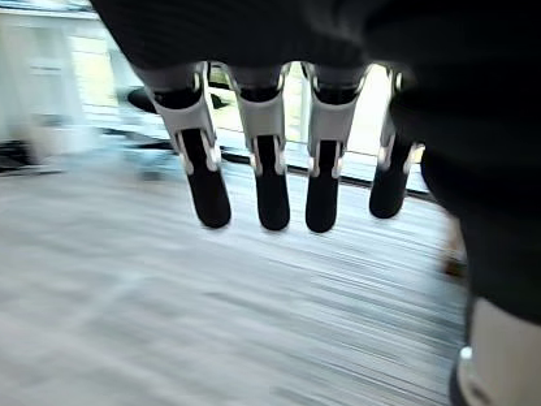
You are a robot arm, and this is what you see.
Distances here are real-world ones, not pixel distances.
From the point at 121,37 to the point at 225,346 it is 104.7 cm.
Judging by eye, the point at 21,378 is 93.3 cm from the camera.
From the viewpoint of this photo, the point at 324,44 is 8.5 cm away.
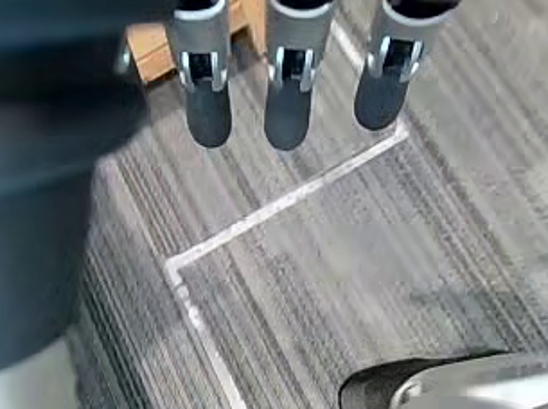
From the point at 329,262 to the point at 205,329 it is 15.7 cm.
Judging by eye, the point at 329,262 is 59.4 cm from the camera.
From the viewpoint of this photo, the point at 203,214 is 63.7 cm away.
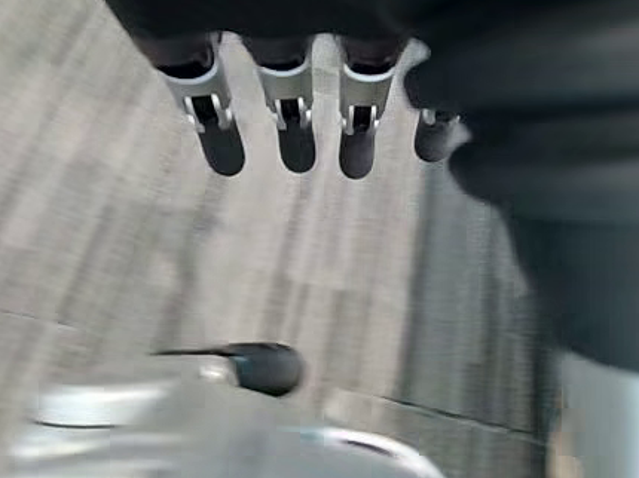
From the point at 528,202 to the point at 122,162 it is 59.5 cm.
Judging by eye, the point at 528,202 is 6.2 cm from the camera.
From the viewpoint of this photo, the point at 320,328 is 58.0 cm away.
